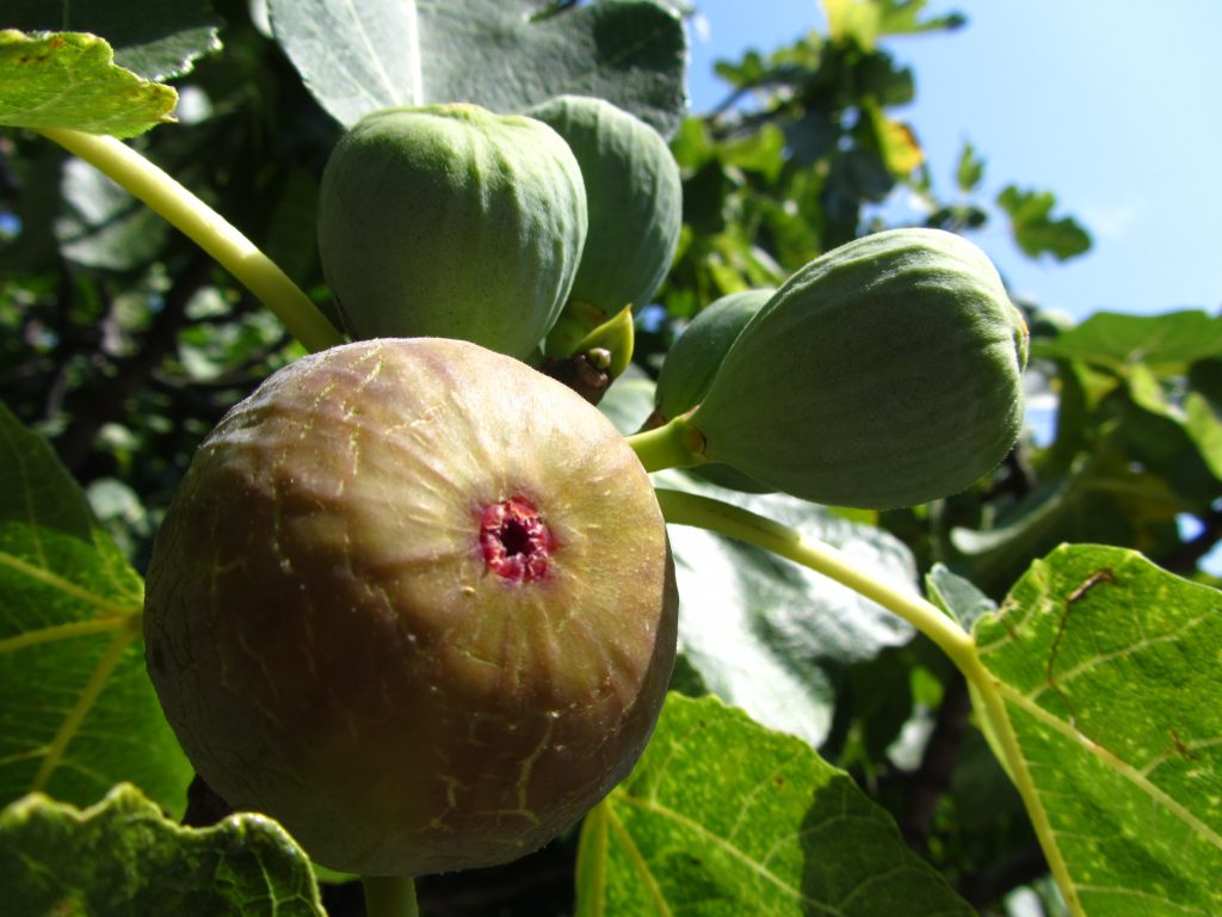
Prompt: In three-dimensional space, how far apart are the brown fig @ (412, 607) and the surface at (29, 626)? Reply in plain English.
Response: ~9.3 cm

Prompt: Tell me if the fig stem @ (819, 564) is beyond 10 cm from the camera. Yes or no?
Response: yes

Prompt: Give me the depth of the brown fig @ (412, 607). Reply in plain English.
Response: Around 15.8 cm.

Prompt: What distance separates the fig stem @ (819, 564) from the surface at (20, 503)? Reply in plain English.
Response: Around 10.3 cm, point to point.

